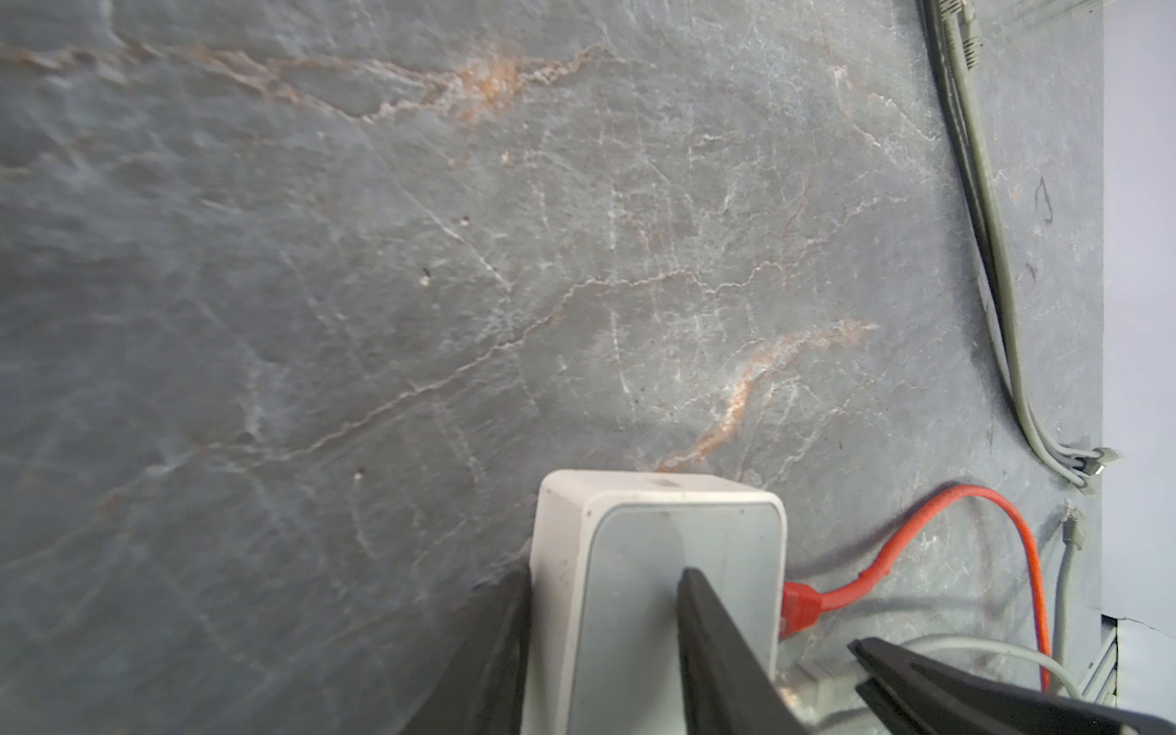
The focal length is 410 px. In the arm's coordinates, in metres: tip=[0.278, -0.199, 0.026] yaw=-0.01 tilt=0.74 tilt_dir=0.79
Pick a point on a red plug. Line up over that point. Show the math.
Red plug: at (802, 598)
Where the gripper would land: (591, 601)
Error right in the image ≈ 0.079 m
Error up in the image ≈ -0.020 m
Image right, in the arm's axes = (cos(yaw), sin(yaw)) = (cos(-0.01), sin(-0.01)) = (1.000, -0.010)
Image up, in the arm's axes = (-sin(yaw), cos(yaw)) = (0.010, 1.000)
Move = error right · image right + error up · image up = 0.079 · (1.000, -0.010) + (-0.020) · (0.010, 1.000) = (0.079, -0.021) m
Target = tip + move = (0.278, -0.199) + (0.079, -0.021) = (0.357, -0.220) m
Length of the move = √(0.079² + (-0.021)²) = 0.082 m
Lined up before moving (within 0.02 m)? 0.082 ≥ 0.02, so no
